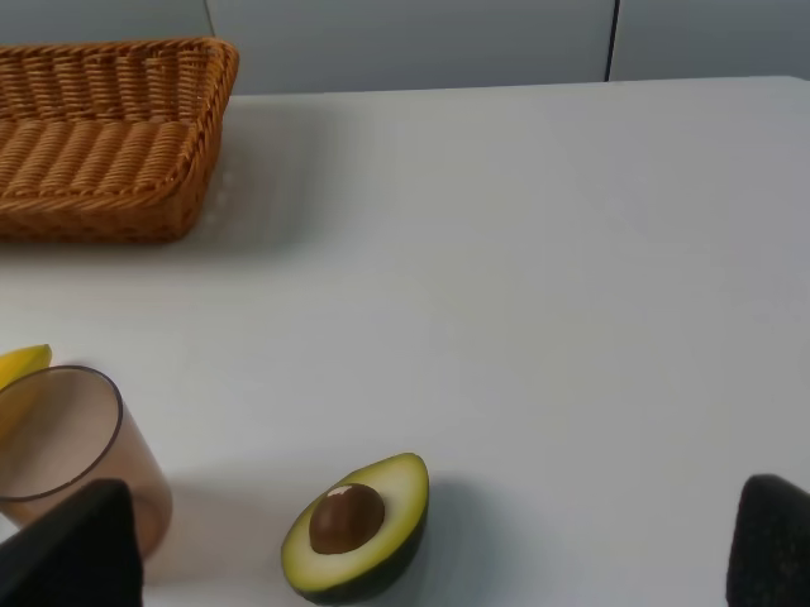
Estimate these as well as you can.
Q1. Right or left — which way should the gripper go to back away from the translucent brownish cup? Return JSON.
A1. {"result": "right"}

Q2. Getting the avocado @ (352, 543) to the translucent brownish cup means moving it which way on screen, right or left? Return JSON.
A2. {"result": "left"}

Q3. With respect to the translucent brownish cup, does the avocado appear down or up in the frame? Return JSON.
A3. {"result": "down"}

